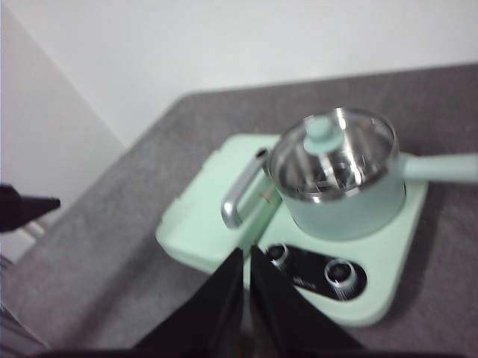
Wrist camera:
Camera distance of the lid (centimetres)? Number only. 41.4
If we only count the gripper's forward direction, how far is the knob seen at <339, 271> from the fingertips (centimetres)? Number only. 20.8
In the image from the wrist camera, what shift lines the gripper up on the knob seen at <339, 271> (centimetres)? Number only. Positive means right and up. +10.5, -16.2
